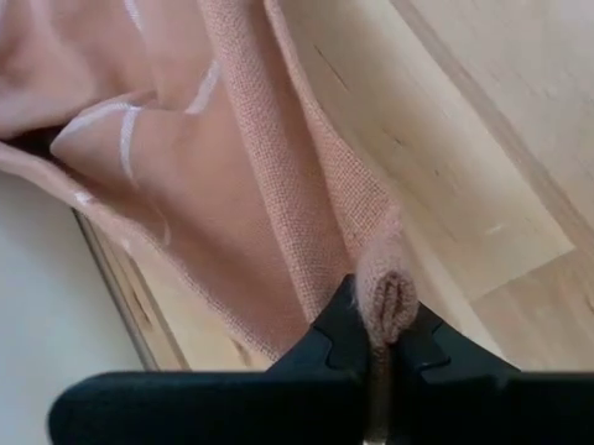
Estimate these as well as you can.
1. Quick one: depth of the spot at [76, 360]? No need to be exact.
27 cm
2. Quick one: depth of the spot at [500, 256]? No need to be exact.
15 cm
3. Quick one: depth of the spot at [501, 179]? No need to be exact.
14 cm
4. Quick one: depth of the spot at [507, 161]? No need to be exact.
14 cm
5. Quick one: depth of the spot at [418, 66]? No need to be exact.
16 cm
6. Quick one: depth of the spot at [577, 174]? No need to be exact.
13 cm
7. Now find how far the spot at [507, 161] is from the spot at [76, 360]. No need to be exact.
28 cm
